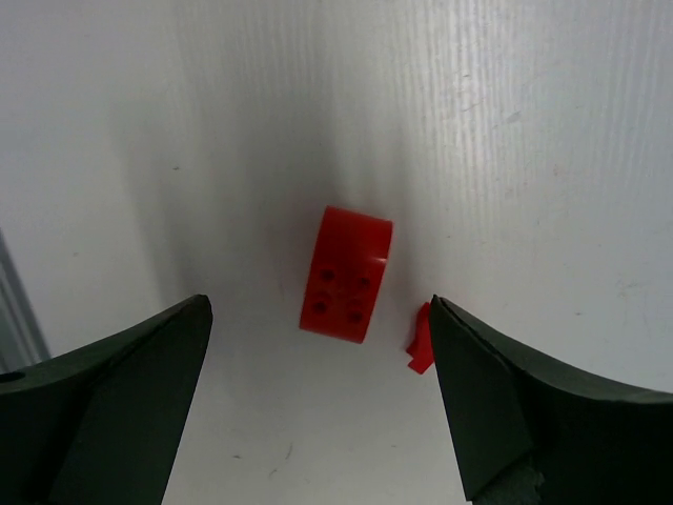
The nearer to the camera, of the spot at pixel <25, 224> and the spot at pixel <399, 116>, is the spot at pixel <399, 116>.
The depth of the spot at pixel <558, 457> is 6.5 centimeters.
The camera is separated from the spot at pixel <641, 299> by 20.9 centimeters.
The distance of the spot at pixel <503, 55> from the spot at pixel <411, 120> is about 4.7 centimeters.
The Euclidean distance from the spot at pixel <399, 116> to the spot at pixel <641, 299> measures 15.5 centimeters.
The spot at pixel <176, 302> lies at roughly 23.5 centimeters from the camera.
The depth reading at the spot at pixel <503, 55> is 17.7 centimeters.
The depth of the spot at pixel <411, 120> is 19.0 centimeters.
